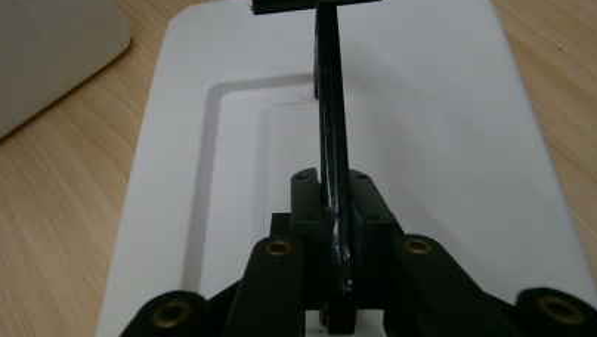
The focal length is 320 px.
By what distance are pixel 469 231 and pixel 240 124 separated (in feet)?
0.425

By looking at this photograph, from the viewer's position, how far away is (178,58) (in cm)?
20.3

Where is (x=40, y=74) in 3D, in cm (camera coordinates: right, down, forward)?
(-15.2, -5.5, 18.9)

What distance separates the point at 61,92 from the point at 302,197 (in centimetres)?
20.3

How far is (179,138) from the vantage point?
18.4cm

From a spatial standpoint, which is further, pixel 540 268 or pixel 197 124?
pixel 197 124

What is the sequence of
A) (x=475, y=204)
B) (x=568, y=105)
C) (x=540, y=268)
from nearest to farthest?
(x=540, y=268) < (x=475, y=204) < (x=568, y=105)

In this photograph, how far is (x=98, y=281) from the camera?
0.587 feet

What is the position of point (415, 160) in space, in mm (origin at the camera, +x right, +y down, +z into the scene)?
(60, -4, 163)

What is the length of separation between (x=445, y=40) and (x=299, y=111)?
0.094 meters

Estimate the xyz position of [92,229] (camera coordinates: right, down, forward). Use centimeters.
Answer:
(-12.1, 3.6, 18.8)

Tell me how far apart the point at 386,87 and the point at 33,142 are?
225 mm

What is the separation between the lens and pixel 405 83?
17.9 centimetres

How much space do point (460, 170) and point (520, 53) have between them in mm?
87

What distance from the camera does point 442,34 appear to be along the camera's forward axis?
0.185 m

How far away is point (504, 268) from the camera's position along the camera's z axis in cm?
12.4

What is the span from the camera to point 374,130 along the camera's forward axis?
172 millimetres

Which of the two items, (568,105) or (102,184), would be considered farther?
(102,184)

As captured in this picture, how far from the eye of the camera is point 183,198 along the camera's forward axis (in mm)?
169

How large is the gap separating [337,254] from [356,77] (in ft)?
0.427

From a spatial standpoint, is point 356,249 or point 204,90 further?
point 204,90

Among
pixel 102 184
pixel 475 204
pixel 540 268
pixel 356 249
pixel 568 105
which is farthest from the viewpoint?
pixel 102 184

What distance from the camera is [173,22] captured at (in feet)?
0.702
